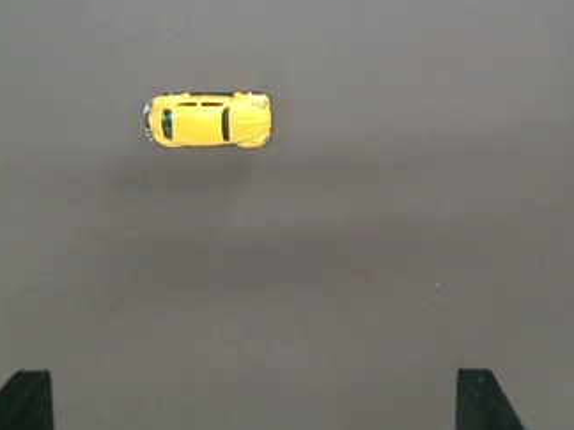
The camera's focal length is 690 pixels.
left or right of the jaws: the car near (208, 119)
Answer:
left
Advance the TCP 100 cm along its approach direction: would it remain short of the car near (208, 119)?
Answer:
no
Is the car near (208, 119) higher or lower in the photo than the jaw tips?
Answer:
higher
